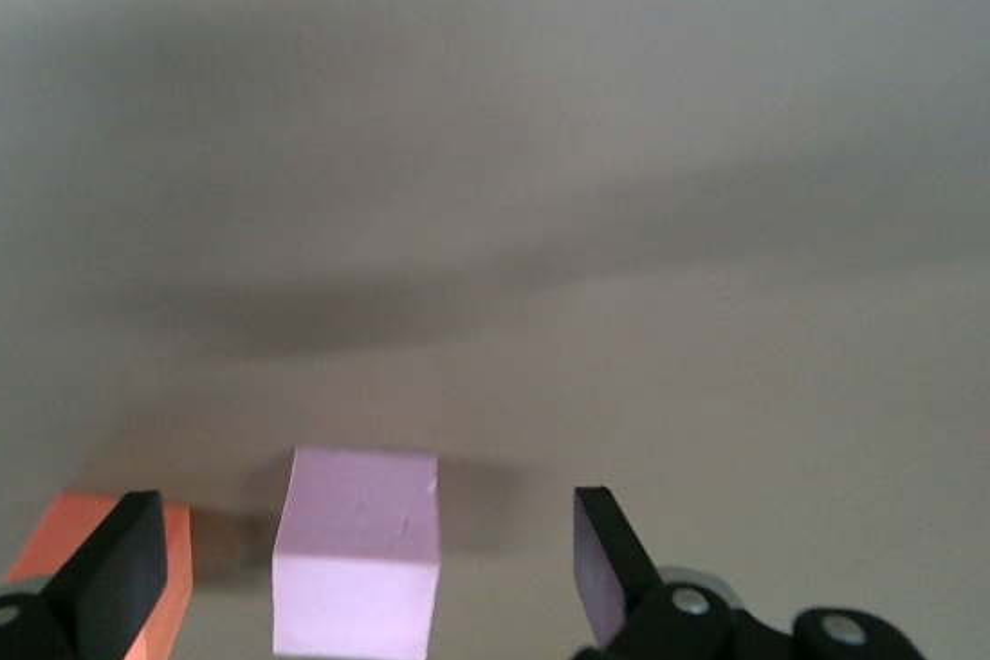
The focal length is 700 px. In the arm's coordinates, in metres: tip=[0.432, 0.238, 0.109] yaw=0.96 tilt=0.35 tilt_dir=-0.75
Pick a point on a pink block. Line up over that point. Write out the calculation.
Pink block: at (359, 538)
Spot straight below the gripper: (400, 267)
Offset right in the image ≈ -0.015 m
Offset up in the image ≈ -0.099 m
Image right, in the arm's axes = (cos(yaw), sin(yaw)) = (cos(0.96), sin(0.96)) = (0.574, 0.819)
Image up, in the arm's axes = (-sin(yaw), cos(yaw)) = (-0.819, 0.574)
Move = offset right * image right + offset up * image up = -0.015 * (0.574, 0.819) + (-0.099) * (-0.819, 0.574) = (0.072, -0.069) m
New position = tip + move = (0.432, 0.238) + (0.072, -0.069) = (0.504, 0.169) m
Distance to move = sqrt(0.072^2 + (-0.069)^2) = 0.100 m
Lined up before moving (within 0.02 m)? 0.100 >= 0.02, so no
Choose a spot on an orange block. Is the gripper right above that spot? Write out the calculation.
Orange block: at (74, 516)
Spot straight below the gripper: (400, 267)
Offset right in the image ≈ -0.148 m
Offset up in the image ≈ -0.121 m
Image right, in the arm's axes = (cos(yaw), sin(yaw)) = (cos(0.96), sin(0.96)) = (0.574, 0.819)
Image up, in the arm's axes = (-sin(yaw), cos(yaw)) = (-0.819, 0.574)
Move = offset right * image right + offset up * image up = -0.148 * (0.574, 0.819) + (-0.121) * (-0.819, 0.574) = (0.014, -0.191) m
New position = tip + move = (0.432, 0.238) + (0.014, -0.191) = (0.446, 0.047) m
Distance to move = sqrt(0.014^2 + (-0.191)^2) = 0.192 m
Lined up (within 0.02 m)? 0.192 >= 0.02, so no
